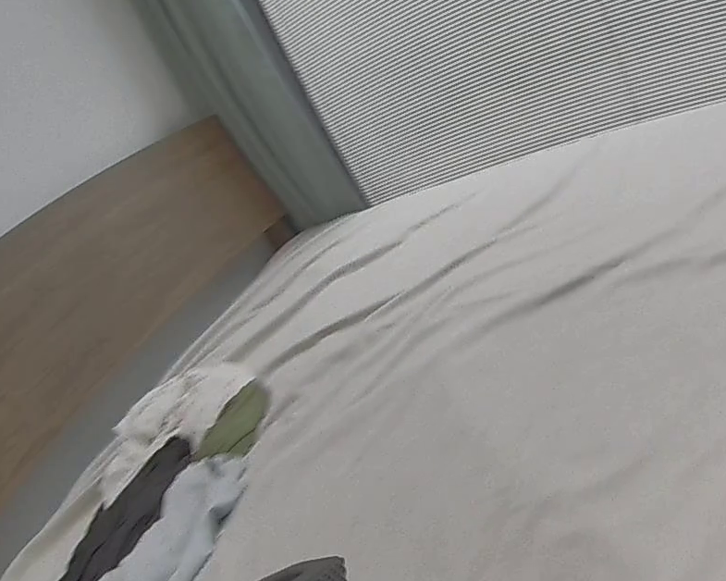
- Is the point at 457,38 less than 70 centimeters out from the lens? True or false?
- False
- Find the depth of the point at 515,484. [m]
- 0.356 meters
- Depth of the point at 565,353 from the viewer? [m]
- 0.444 meters
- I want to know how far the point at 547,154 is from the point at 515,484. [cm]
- 91.3 centimeters
